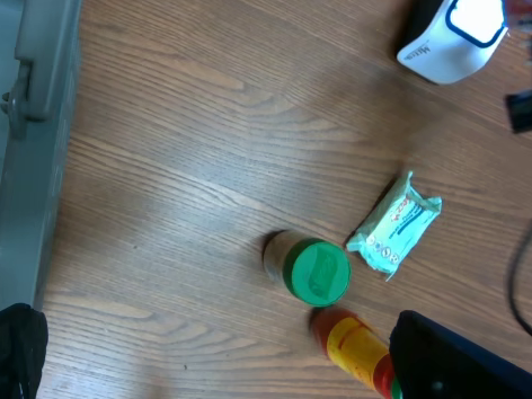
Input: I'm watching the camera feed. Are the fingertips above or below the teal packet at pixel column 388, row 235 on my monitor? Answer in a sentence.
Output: The fingertips appear below the teal packet at pixel column 388, row 235 in the 2D image.
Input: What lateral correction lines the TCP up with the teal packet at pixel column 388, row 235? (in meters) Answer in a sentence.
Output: The lateral move that lines the hand up with the teal packet at pixel column 388, row 235 is 0.209 m to the right.
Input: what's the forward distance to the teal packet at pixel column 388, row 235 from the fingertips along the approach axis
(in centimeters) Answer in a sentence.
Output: Looking down the gripper's axis, the fingertips are behind the teal packet at pixel column 388, row 235 by 30.7 cm.
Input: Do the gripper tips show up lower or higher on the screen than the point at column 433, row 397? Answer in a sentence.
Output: The gripper tips are higher in the picture.
